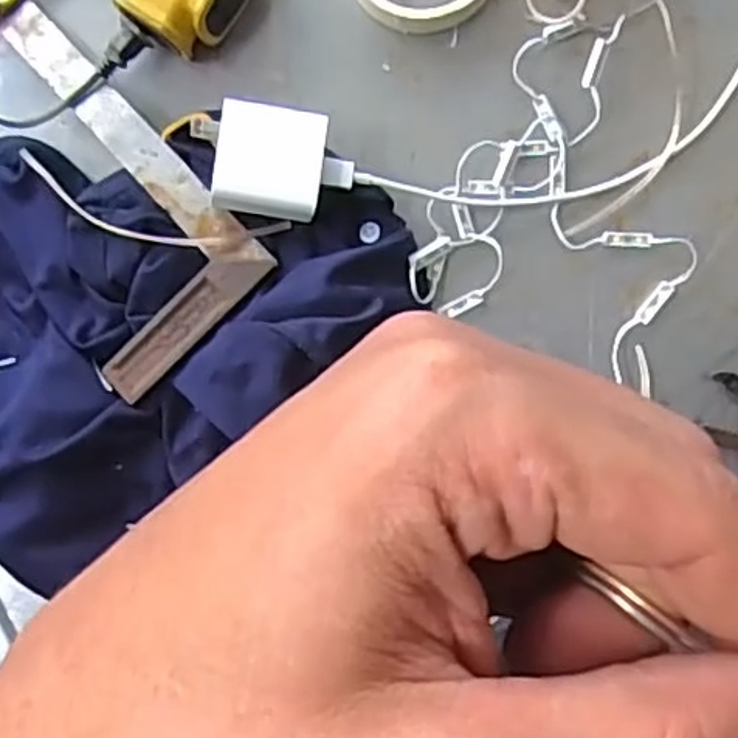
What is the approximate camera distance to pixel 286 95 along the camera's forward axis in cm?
52.5

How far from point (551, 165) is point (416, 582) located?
424 mm

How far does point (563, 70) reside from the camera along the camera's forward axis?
0.515 meters

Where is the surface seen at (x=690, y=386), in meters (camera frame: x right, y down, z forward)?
(0.179, 0.010, 0.513)

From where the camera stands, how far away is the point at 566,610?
14.5cm

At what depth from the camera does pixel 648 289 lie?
513mm

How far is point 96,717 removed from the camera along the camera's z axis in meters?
0.131

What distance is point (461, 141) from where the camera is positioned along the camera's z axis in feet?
1.719

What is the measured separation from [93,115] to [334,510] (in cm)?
45.1

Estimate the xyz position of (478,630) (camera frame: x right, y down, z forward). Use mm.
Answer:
(16, 38, 132)

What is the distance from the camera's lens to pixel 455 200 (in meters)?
0.511

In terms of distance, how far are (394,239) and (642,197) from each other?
14.4cm

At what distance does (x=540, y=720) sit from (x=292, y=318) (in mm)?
360

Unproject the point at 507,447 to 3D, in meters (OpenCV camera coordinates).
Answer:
(0.019, 0.010, 0.122)

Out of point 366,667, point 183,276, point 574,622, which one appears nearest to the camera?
point 366,667

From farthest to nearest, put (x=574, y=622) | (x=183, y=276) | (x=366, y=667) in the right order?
(x=183, y=276)
(x=574, y=622)
(x=366, y=667)

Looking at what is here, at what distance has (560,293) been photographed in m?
0.513

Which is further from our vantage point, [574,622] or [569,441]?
[574,622]

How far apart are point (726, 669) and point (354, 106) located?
0.439 meters

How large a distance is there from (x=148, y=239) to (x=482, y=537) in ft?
1.314

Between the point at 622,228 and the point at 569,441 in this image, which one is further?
the point at 622,228

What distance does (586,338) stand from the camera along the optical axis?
51.4 cm
